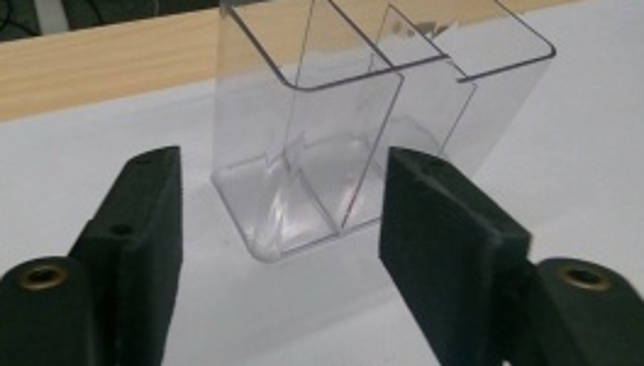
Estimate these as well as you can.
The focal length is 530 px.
Comparing how far the holder near x=367, y=137 and the spot at pixel x=30, y=193 are from the camera, the nearer is the holder near x=367, y=137.
The range offset of the spot at pixel x=208, y=74 beyond the spot at pixel x=445, y=135 is 11 cm.
The estimated depth of the spot at pixel x=181, y=98 from the camera is 30 cm.
Looking through the camera, the spot at pixel x=337, y=257 is about 25 cm away.
The holder near x=367, y=137 and the spot at pixel x=369, y=272 sit about 7 cm from each other.
The estimated depth of the spot at pixel x=369, y=272 from the camera is 25 cm.
Seen from the camera, the spot at pixel x=357, y=306 lies at a depth of 24 cm.
